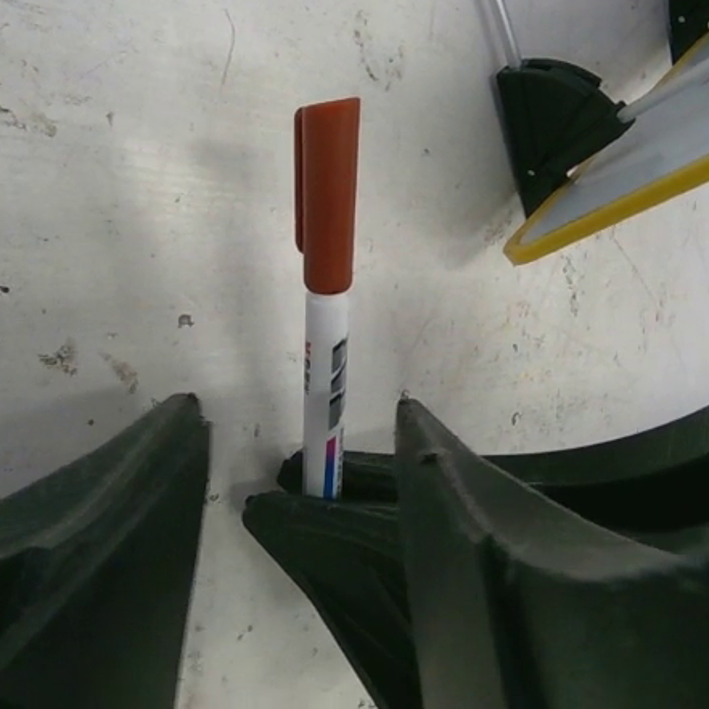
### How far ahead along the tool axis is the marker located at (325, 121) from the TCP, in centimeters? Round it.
3

